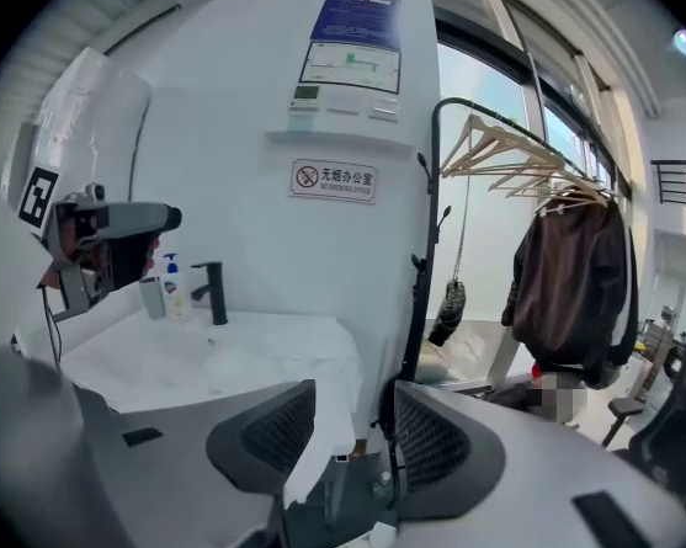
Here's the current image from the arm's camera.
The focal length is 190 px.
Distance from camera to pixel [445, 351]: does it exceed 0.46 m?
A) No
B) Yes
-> B)
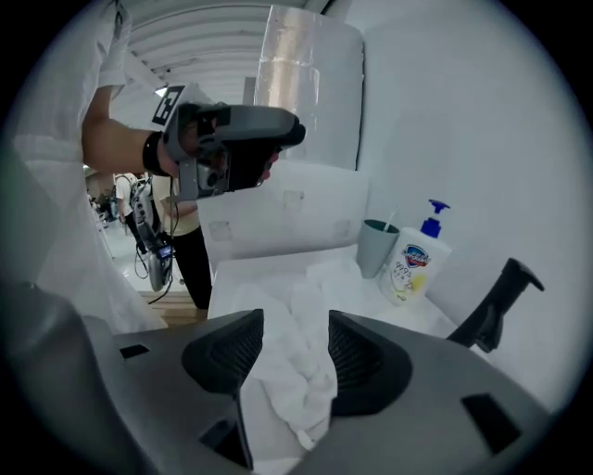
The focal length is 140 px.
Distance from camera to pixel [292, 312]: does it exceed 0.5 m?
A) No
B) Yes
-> A)
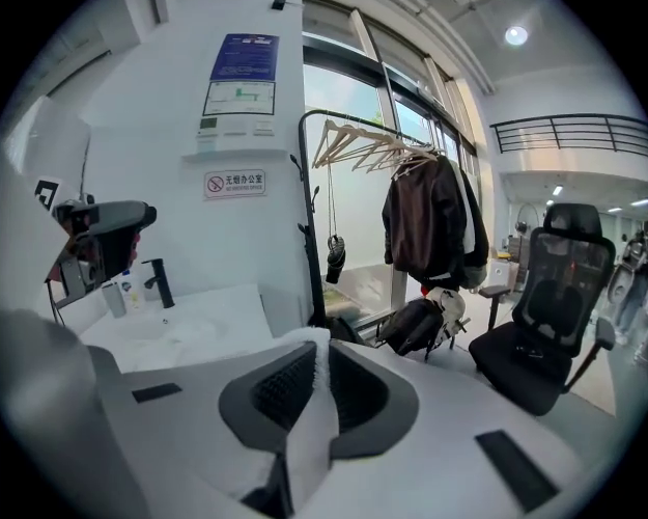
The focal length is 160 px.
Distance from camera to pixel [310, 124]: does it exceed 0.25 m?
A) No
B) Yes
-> B)
